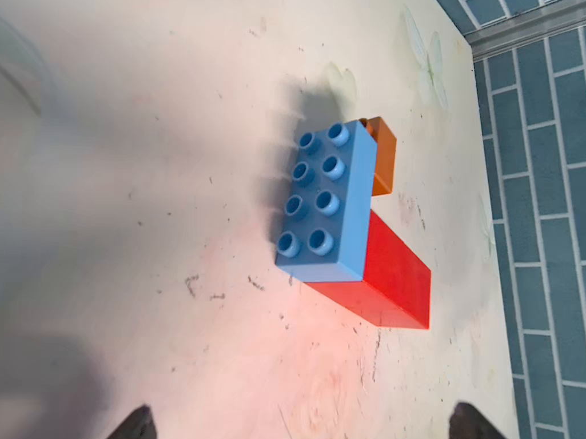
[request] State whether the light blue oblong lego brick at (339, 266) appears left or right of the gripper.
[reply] right
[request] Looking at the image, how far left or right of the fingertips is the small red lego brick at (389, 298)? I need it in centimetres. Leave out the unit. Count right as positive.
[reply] 4
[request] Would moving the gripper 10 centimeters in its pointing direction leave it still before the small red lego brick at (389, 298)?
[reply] No
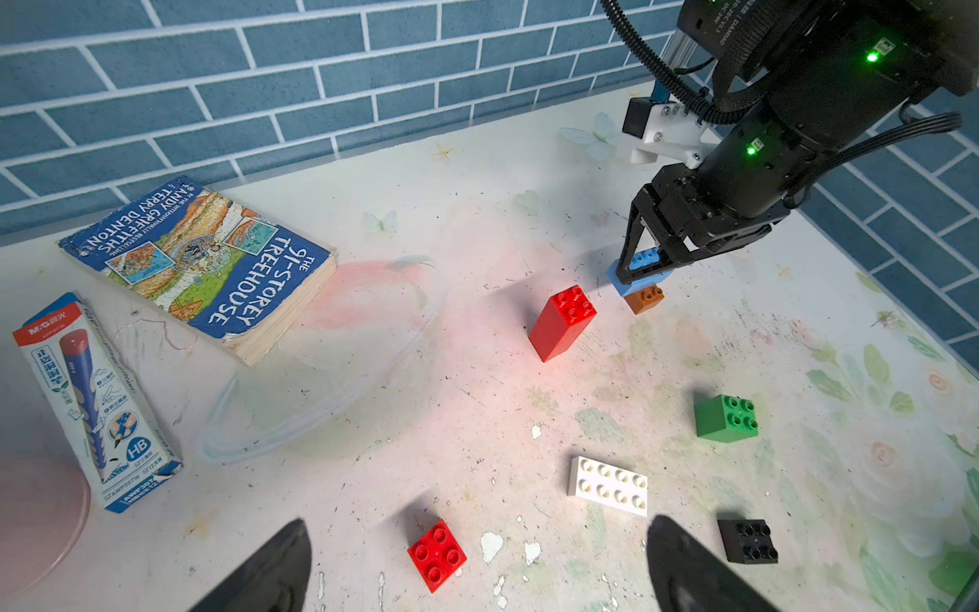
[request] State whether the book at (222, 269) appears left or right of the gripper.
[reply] left
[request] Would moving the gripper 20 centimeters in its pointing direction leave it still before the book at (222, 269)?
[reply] Yes
